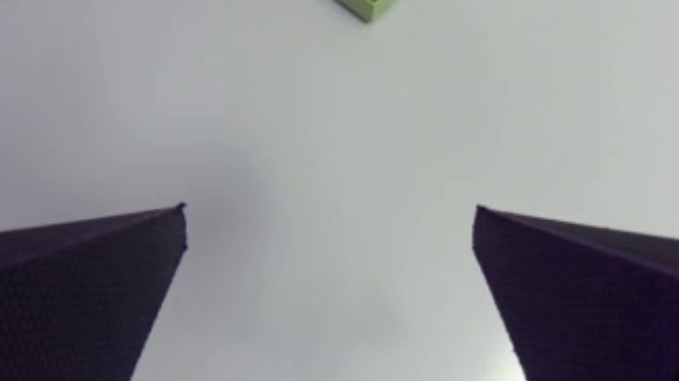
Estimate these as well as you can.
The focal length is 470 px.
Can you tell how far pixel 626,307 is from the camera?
5.6 cm
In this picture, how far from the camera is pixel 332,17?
26.9 cm
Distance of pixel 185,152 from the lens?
24.6 cm
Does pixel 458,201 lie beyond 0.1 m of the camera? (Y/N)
Y
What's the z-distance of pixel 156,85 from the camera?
25.4 cm
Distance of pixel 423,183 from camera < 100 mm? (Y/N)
N
